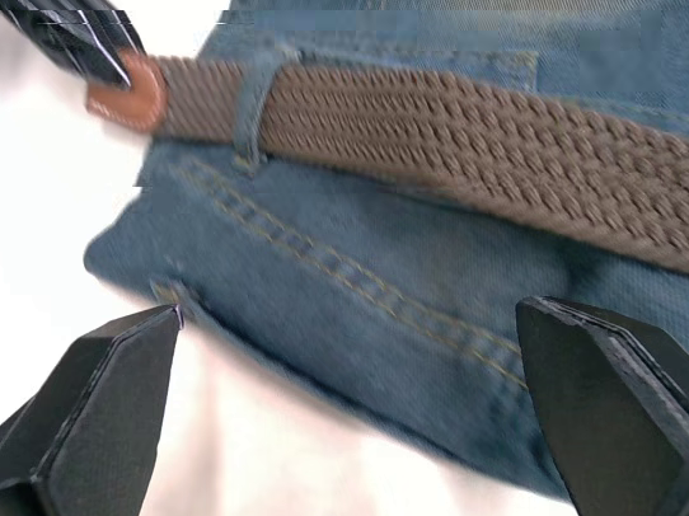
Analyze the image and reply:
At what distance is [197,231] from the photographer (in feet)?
0.503

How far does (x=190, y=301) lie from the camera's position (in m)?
0.143

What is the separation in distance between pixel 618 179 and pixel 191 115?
12.8 centimetres

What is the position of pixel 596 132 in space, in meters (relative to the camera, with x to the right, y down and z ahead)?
(0.051, -0.026, 0.102)

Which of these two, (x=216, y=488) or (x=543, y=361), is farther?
(x=216, y=488)

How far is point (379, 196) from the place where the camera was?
13.8 cm

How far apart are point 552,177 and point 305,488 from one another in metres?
0.100

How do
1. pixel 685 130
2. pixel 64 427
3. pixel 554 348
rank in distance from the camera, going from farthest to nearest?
pixel 685 130 → pixel 554 348 → pixel 64 427

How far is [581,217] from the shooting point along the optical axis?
0.102 m

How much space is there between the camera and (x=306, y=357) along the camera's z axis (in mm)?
131

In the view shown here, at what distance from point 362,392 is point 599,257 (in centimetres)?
6.1

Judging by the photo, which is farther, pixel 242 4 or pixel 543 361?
pixel 242 4

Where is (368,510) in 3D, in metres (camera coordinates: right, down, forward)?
(0.006, 0.064, 0.124)

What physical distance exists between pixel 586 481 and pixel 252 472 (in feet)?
0.313

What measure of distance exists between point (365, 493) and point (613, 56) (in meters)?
0.136

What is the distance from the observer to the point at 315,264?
135 millimetres

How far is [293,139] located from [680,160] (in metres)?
0.099

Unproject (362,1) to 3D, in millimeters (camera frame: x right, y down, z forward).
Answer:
(7, -98, 191)

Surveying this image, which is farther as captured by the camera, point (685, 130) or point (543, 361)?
point (685, 130)

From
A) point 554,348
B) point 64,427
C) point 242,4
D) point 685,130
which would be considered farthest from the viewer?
point 242,4

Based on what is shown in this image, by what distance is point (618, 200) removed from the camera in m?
0.102

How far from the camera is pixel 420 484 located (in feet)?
0.394

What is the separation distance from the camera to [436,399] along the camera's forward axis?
11.3 cm
